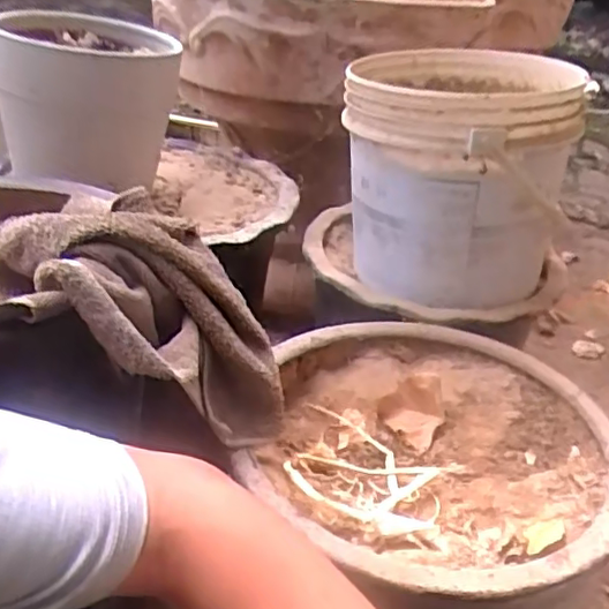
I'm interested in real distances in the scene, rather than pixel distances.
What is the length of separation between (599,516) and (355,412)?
234mm

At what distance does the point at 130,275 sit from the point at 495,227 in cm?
38.5

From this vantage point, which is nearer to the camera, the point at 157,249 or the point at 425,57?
the point at 157,249

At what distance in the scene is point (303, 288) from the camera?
4.054 ft

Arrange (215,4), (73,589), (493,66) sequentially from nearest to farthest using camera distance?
(73,589)
(493,66)
(215,4)

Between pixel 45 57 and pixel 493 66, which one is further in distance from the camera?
pixel 493 66

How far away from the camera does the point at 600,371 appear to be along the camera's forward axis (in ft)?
4.22

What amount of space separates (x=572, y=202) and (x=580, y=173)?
0.40 meters

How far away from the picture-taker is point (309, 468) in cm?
58.3

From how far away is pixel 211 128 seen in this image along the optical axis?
1.68 meters

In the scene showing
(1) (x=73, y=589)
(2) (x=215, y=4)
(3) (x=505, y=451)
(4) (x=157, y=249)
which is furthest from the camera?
(2) (x=215, y=4)

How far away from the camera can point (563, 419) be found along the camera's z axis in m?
0.64

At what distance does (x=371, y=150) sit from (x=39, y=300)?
369 millimetres

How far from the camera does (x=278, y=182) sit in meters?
0.92

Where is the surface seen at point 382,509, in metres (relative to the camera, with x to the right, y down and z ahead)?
(0.057, 0.150, 0.508)

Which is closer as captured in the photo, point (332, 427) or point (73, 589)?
point (73, 589)

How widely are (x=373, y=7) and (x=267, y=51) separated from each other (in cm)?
19.0

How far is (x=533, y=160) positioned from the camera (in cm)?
64.9

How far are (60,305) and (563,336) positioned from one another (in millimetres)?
1132

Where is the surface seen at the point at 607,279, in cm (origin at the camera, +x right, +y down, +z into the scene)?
(69.5, -5.7, 159.0)

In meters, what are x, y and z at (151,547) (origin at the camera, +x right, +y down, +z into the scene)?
(-0.068, 0.108, 0.307)

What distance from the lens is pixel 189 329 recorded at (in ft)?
1.62

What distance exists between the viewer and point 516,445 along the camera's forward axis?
0.61 m
